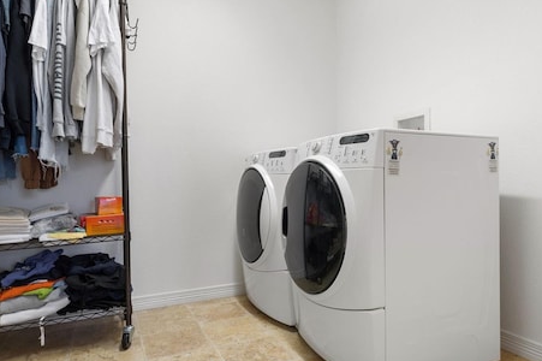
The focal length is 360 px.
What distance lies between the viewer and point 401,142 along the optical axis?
4.26 feet

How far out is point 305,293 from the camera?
1588mm

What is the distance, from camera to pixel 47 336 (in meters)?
1.95

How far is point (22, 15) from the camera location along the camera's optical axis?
169 centimetres

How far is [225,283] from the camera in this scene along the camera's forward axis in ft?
8.25

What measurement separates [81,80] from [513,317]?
7.57ft

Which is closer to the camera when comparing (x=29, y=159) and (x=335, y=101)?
(x=29, y=159)

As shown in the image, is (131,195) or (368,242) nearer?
(368,242)

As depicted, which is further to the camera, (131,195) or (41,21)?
(131,195)

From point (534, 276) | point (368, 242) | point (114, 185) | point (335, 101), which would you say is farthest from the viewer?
point (335, 101)

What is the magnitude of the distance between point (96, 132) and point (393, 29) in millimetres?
1890

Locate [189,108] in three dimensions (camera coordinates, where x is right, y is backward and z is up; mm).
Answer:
(-540, -2449, 476)

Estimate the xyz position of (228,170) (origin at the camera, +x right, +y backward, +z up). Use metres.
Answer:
(-0.29, -2.54, 0.07)

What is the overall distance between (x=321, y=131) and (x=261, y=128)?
1.71ft

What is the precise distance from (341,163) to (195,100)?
142 centimetres

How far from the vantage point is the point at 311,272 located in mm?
1519

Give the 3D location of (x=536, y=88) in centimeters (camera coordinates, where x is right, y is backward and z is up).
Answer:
(115, -152, 40)

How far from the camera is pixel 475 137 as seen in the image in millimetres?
1430

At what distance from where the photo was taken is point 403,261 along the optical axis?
1.31 meters

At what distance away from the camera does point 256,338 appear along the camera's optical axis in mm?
1831

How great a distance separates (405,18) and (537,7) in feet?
2.72

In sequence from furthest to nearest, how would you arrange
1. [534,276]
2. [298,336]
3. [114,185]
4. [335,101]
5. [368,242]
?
[335,101] → [114,185] → [298,336] → [534,276] → [368,242]

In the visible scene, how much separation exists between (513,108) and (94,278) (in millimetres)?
2170
